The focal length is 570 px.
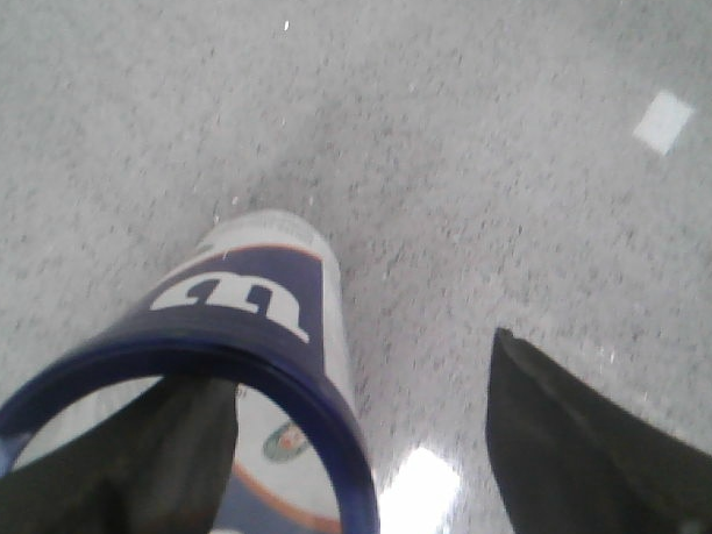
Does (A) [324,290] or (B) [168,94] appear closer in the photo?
(A) [324,290]

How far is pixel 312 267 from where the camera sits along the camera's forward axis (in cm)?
19.7

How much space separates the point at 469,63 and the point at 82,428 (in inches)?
12.62

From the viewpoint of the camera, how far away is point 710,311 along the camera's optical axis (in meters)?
0.328

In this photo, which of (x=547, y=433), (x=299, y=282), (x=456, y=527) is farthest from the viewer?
(x=456, y=527)

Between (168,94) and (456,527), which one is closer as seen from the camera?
(456,527)

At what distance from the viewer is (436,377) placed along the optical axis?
0.303m

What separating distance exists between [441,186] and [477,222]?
0.030 m

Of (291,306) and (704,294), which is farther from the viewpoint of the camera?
(704,294)

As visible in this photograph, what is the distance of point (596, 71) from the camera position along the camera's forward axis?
1.229ft

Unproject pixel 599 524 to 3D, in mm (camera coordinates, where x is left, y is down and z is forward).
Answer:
(-30, 32, 72)

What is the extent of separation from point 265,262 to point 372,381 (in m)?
0.152

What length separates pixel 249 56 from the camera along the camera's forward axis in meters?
0.347

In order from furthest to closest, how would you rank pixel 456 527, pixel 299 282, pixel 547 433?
pixel 456 527 > pixel 299 282 > pixel 547 433

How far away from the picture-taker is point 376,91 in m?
0.354

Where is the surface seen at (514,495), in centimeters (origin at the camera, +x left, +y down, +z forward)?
(-3.1, 4.4, 11.2)

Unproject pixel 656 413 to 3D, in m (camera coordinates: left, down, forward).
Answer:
(-0.158, 0.077, 0.304)

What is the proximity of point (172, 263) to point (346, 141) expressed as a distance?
122mm

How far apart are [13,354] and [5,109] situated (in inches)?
5.41

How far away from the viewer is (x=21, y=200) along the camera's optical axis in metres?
0.312

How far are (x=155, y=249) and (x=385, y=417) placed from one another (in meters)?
0.151

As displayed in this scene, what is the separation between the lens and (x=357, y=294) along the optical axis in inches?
12.32

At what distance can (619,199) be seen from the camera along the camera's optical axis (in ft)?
1.131
